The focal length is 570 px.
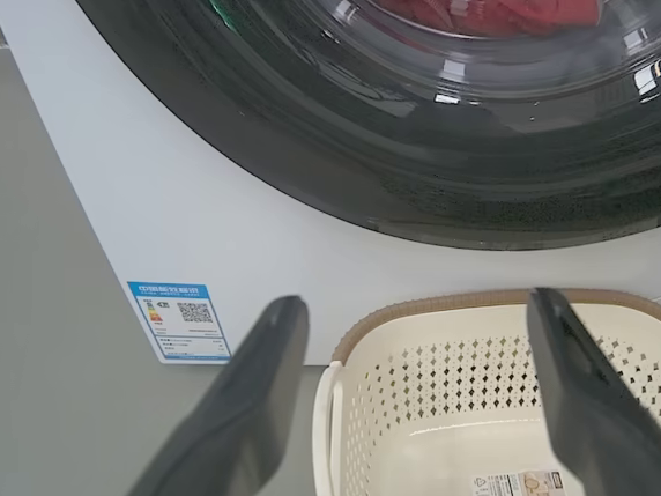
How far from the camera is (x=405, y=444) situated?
0.499m

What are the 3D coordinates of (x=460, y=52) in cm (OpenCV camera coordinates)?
(8.4, -12.9, 35.8)

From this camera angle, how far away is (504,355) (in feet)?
1.577

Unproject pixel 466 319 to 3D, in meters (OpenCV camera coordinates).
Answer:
(0.111, 0.060, 0.459)

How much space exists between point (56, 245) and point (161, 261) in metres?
0.322

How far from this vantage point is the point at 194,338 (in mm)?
539

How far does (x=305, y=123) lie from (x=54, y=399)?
0.394m

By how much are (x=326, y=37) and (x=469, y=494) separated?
0.367m

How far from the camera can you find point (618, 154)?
31.0 centimetres

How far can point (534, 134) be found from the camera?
0.319 m

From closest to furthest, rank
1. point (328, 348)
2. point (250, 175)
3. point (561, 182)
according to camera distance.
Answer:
point (561, 182), point (250, 175), point (328, 348)

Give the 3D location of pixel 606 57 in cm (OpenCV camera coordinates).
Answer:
(16.9, -11.8, 32.0)

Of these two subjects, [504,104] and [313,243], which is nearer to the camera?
[504,104]

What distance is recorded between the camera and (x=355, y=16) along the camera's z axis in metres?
0.340

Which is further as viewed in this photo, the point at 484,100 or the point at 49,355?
the point at 49,355

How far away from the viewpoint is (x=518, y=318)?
0.455 m

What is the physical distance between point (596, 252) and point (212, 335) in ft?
1.110

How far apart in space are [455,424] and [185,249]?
27.4cm

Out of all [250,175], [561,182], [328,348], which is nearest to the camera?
[561,182]

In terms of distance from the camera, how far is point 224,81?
0.324m

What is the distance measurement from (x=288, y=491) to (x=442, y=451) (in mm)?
130

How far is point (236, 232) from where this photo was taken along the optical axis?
1.445ft

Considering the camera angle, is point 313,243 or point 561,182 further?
point 313,243
